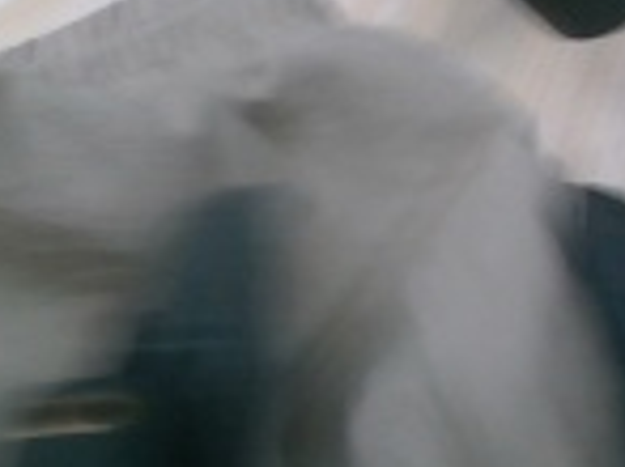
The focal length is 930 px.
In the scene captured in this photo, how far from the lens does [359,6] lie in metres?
0.178

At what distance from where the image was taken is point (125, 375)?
7.5 cm

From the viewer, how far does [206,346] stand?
3.04 inches

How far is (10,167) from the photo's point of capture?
137 millimetres

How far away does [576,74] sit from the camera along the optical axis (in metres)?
0.170

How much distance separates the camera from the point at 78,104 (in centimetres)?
14.2

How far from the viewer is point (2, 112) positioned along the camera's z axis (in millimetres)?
141

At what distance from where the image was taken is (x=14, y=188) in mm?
136
